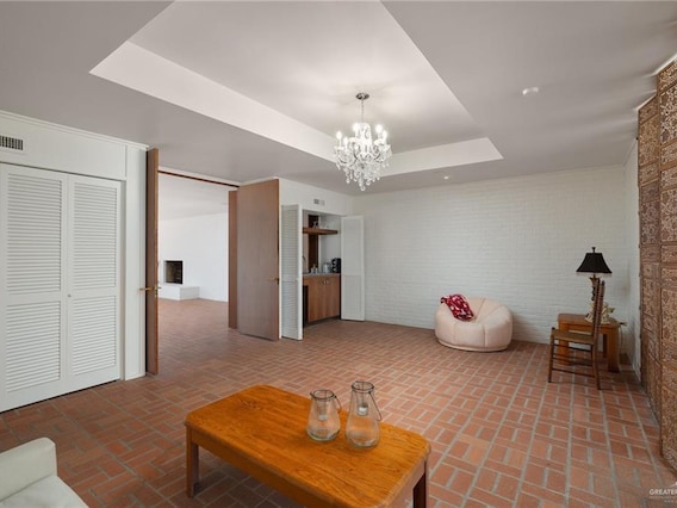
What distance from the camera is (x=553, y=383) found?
133 inches

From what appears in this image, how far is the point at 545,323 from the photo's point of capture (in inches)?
193

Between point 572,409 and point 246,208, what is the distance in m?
4.78

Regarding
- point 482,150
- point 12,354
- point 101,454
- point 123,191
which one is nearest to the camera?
point 101,454

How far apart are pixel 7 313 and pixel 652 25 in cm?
497

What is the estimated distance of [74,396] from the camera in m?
3.03

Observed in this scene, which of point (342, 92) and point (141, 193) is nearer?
point (342, 92)

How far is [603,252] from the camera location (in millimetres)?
4536

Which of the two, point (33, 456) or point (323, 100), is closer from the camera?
point (33, 456)

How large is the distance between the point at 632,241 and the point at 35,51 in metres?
5.75

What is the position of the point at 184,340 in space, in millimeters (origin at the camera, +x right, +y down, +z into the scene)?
(-2412, 1348, 5037)

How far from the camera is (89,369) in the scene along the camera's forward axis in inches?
126

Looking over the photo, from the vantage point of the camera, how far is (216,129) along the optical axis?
3.11 m

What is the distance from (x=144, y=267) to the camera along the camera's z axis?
3.60 meters

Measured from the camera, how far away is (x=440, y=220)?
5752mm

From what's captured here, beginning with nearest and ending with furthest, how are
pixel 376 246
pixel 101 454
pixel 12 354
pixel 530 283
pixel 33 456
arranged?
pixel 33 456, pixel 101 454, pixel 12 354, pixel 530 283, pixel 376 246

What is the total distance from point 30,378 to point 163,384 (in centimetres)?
108

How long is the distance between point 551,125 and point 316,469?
138 inches

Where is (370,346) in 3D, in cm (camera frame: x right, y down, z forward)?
(46, 136, 476)

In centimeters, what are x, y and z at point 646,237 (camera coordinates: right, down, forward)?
(253, -13, 267)

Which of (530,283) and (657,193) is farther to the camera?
(530,283)

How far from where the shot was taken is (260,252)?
5077mm

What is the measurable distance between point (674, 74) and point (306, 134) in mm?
3091
